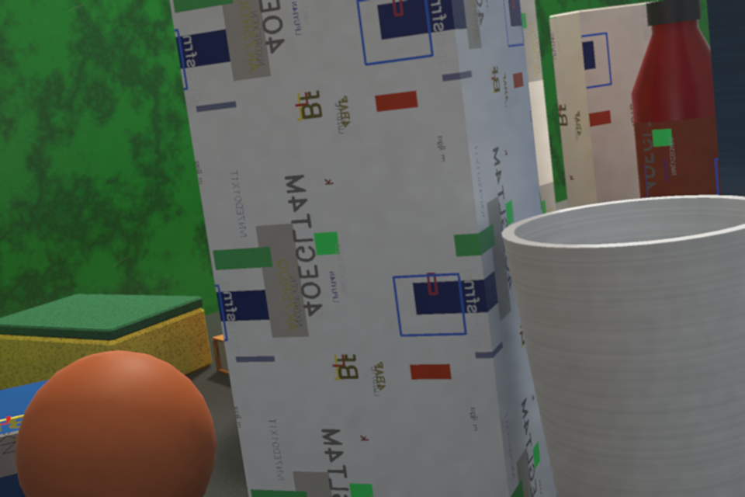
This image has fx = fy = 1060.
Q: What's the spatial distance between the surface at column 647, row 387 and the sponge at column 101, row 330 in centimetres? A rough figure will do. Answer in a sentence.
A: The distance separating the surface at column 647, row 387 and the sponge at column 101, row 330 is roughly 35 centimeters.
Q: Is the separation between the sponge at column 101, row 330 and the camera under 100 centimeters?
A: yes
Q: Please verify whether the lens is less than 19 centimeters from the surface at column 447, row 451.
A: no
